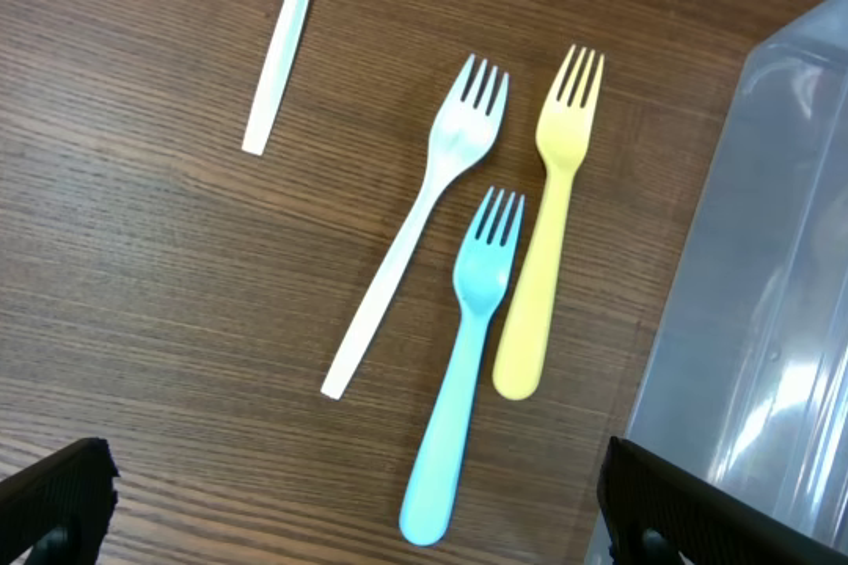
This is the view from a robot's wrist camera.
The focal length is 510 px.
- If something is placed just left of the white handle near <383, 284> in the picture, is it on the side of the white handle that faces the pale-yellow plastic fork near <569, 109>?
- No
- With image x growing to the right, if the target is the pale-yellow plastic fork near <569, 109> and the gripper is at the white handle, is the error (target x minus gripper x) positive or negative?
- Positive
